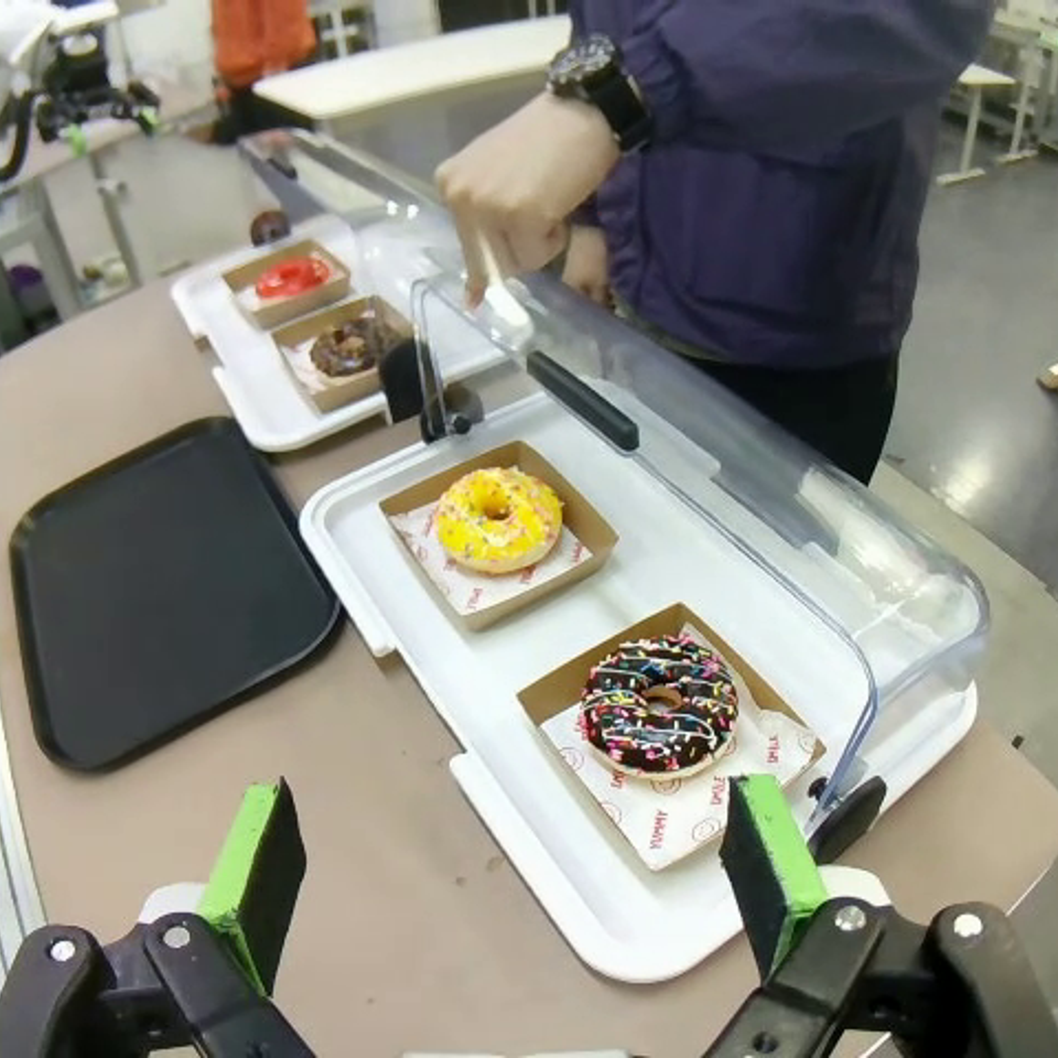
What's the sprinkled donut at (662, 699)'s width (inches)? Reply in plain English. Around 3.6 inches, I'd say.
